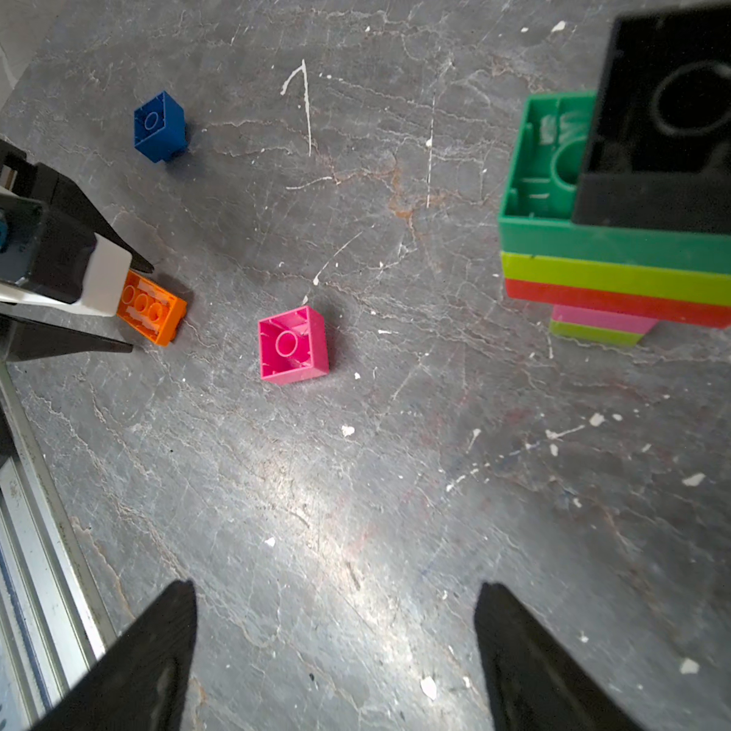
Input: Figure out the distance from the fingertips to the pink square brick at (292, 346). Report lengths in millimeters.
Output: roughly 145 mm
